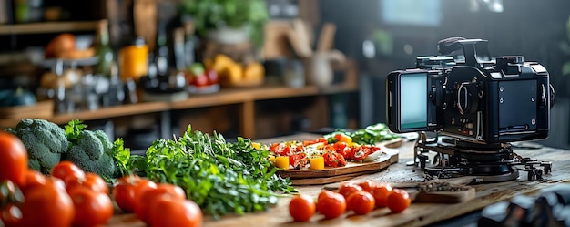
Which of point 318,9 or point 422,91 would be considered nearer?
point 422,91

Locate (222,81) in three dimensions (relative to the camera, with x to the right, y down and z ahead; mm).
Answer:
(-434, -222, 6062)

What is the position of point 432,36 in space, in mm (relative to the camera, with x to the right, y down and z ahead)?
(1022, -535, 6012)

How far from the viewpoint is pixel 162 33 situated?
5.92 metres

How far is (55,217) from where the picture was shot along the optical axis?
2012mm

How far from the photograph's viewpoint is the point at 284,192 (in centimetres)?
274

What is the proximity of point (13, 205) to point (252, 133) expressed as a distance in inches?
160

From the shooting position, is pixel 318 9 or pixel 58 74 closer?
pixel 58 74

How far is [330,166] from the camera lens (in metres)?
2.97

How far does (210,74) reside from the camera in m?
5.87

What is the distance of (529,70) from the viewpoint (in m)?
2.90

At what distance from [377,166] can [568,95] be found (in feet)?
7.84

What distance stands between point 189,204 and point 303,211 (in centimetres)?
35

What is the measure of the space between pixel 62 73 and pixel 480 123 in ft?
10.5

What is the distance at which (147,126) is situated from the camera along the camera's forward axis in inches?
230

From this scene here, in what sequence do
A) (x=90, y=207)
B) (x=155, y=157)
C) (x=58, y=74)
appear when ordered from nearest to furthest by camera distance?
(x=90, y=207), (x=155, y=157), (x=58, y=74)

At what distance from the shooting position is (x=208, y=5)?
595 cm

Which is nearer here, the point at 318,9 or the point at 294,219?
the point at 294,219

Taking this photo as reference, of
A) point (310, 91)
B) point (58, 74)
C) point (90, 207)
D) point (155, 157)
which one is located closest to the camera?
point (90, 207)

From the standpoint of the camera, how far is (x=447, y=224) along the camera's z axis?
2.55 meters

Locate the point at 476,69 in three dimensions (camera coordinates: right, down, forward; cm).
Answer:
(63, -14, 288)

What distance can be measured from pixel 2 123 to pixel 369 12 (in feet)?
9.54

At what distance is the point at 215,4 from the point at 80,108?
130 centimetres
